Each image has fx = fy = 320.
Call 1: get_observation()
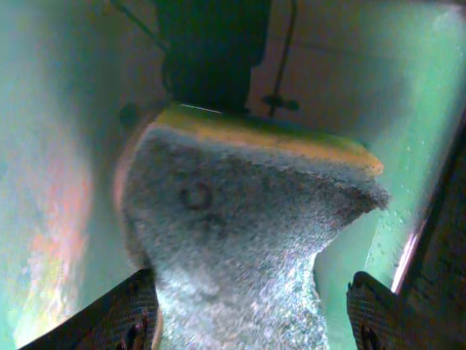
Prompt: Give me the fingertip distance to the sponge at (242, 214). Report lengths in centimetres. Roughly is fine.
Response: 3

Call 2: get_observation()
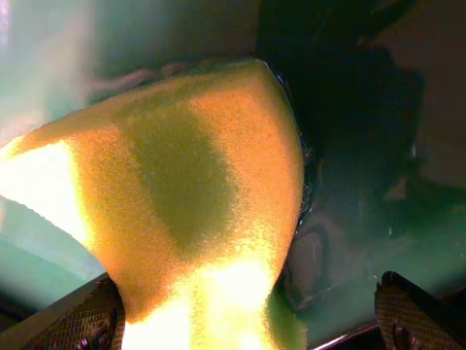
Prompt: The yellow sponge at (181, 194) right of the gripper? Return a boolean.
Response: false

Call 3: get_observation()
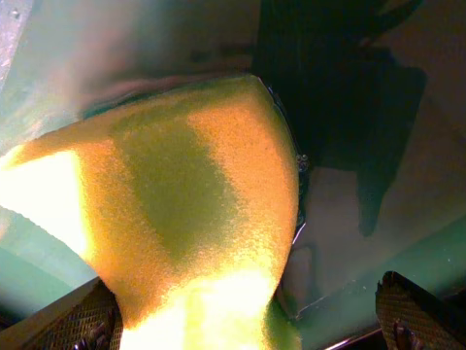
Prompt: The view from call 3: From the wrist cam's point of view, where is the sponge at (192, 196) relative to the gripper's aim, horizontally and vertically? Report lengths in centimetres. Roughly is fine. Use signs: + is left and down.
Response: 1, -3

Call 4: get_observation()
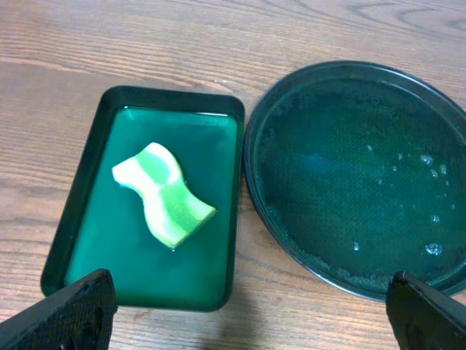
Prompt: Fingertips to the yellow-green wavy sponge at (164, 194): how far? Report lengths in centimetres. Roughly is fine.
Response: 29

